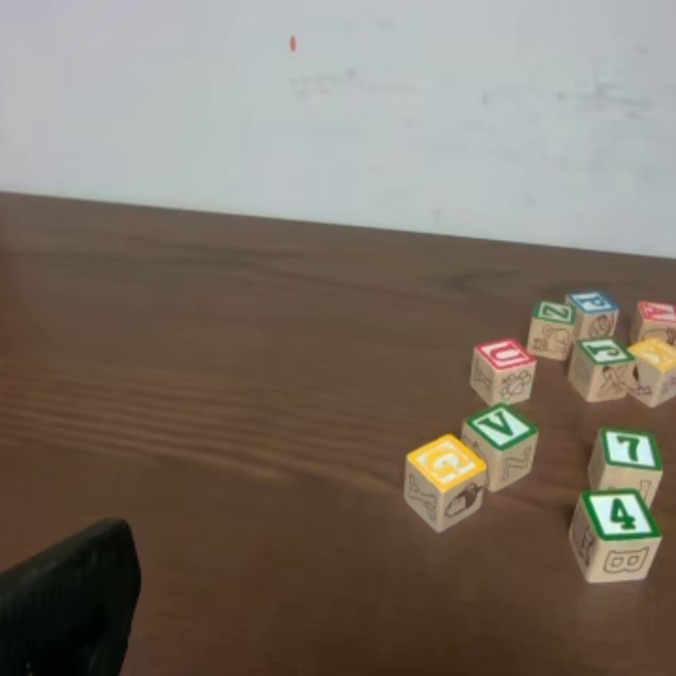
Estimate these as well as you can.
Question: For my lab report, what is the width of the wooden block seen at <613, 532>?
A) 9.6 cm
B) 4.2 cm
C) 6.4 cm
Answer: B) 4.2 cm

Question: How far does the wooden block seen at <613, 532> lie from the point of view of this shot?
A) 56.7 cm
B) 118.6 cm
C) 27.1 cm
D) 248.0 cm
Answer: C) 27.1 cm

